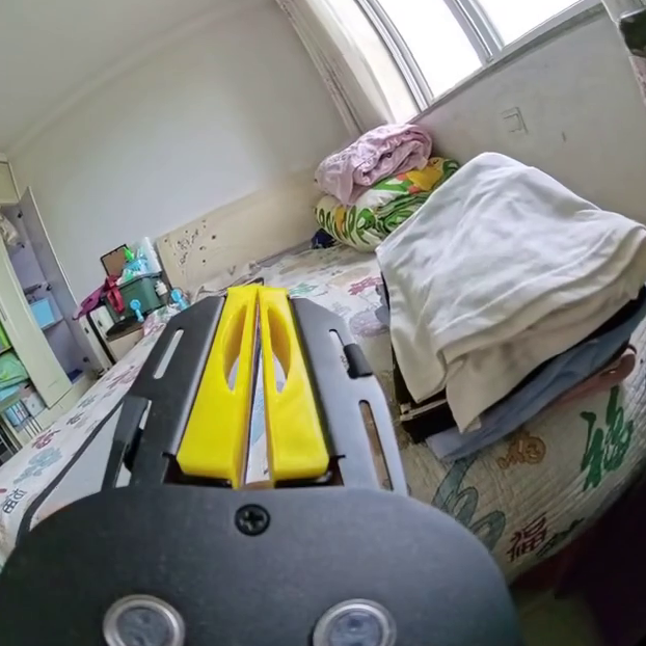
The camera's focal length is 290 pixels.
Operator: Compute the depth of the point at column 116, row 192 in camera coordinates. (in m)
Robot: 3.24
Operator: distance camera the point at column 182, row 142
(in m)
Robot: 3.19
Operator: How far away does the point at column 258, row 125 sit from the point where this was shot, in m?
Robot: 3.27
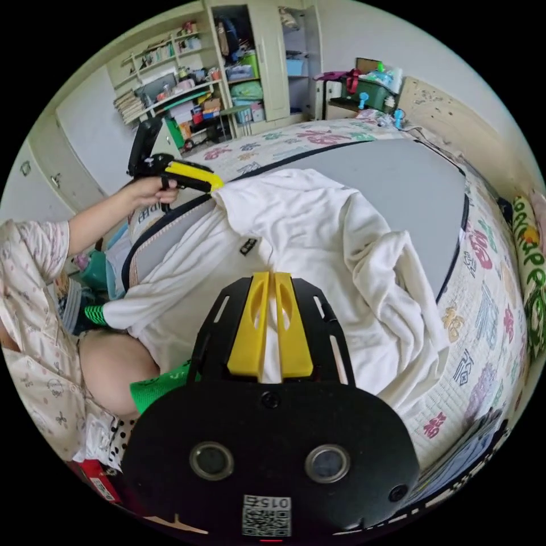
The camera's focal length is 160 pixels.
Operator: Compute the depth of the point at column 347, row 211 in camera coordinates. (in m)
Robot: 0.40
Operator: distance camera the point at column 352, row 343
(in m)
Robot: 0.26
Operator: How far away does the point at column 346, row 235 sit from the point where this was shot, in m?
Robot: 0.35
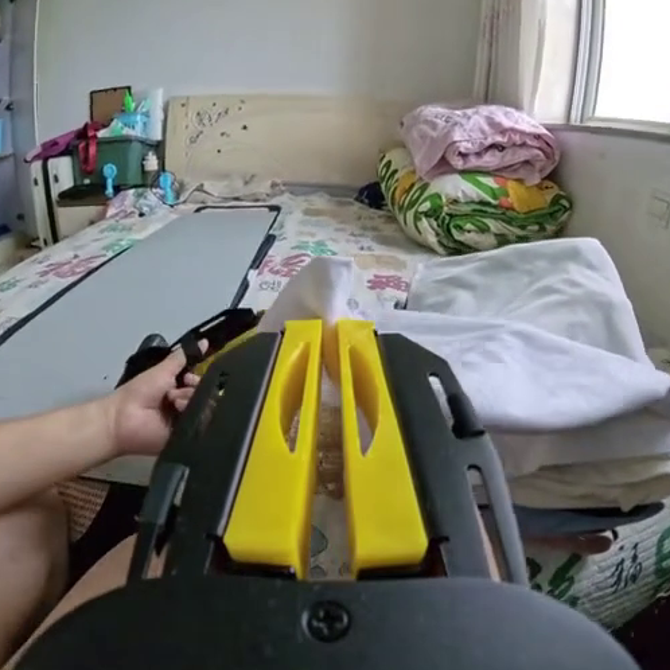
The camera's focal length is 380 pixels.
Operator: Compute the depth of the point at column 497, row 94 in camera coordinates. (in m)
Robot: 2.51
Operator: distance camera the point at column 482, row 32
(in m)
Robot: 2.51
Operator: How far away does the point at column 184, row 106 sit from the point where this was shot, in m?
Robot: 3.27
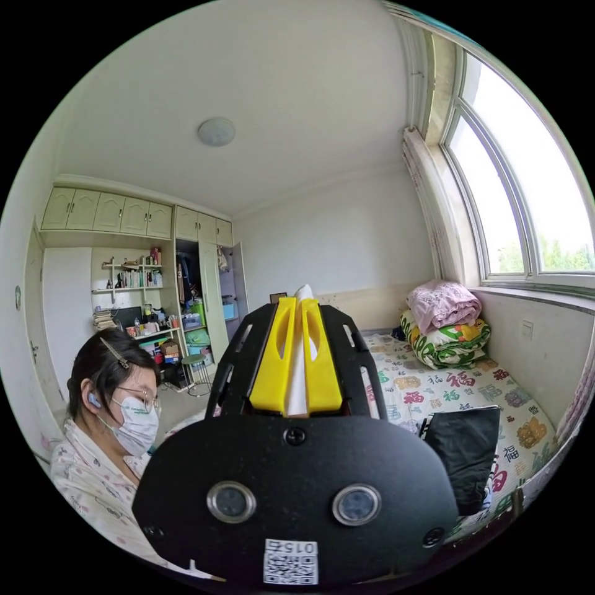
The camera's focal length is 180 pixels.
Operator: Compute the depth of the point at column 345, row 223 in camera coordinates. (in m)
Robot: 3.69
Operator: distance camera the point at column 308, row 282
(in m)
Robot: 3.90
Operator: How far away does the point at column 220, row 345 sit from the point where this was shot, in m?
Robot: 4.53
